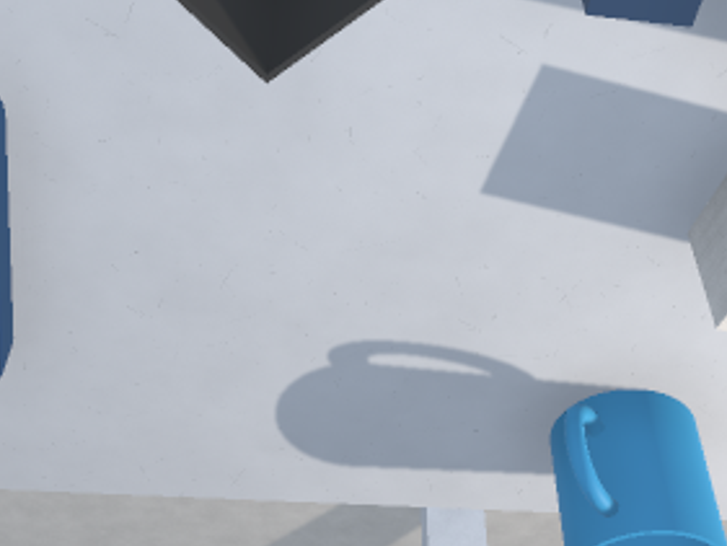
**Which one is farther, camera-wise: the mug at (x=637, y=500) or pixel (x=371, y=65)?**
the mug at (x=637, y=500)

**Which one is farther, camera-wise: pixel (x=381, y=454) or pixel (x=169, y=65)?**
pixel (x=381, y=454)

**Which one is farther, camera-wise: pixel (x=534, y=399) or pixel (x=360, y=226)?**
pixel (x=534, y=399)

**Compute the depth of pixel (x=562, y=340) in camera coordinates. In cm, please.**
59.2 centimeters

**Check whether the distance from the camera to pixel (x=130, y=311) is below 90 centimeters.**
yes

